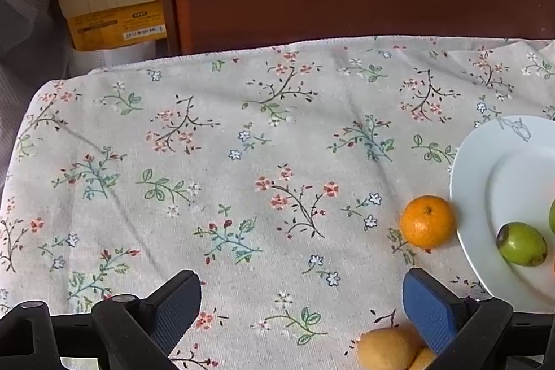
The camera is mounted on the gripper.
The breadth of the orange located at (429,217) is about 3 centimeters.
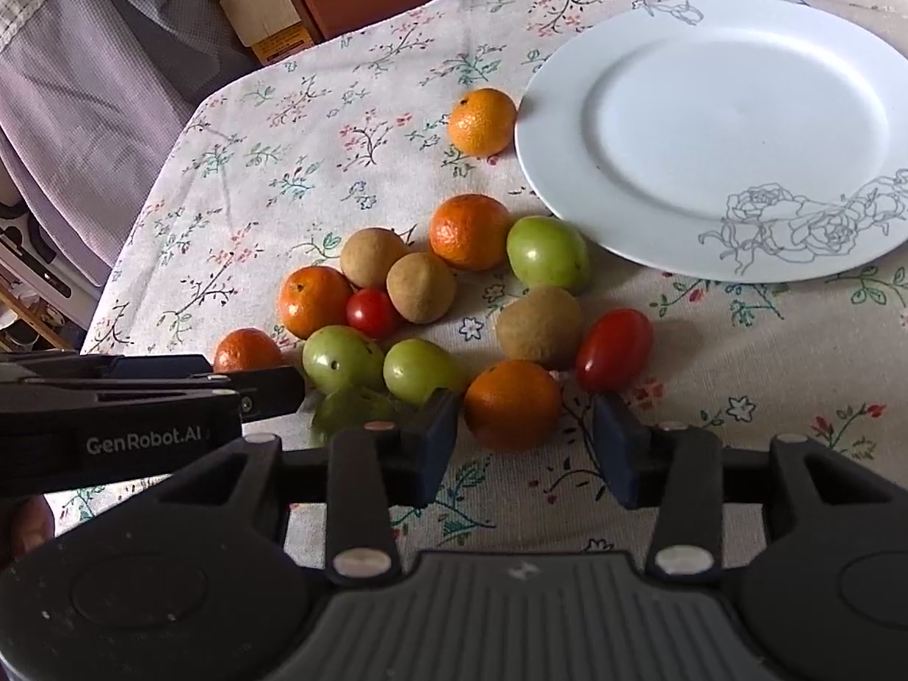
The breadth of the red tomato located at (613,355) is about 2 centimeters.
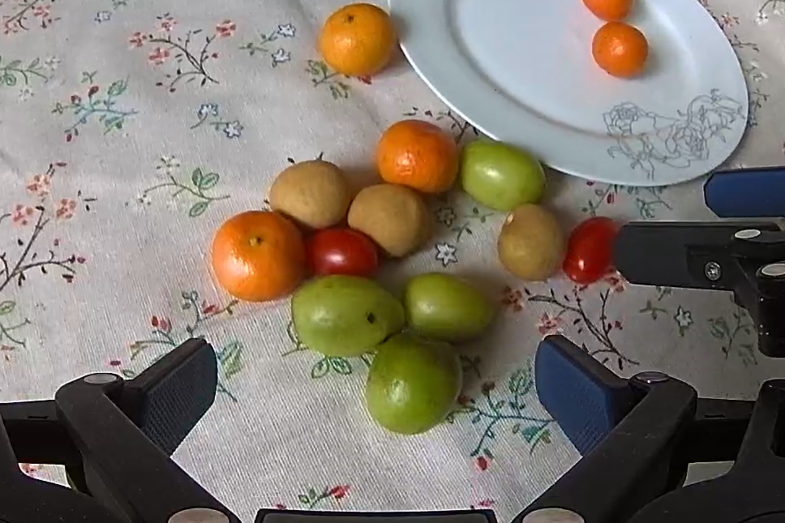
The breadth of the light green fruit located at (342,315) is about 4 centimeters.
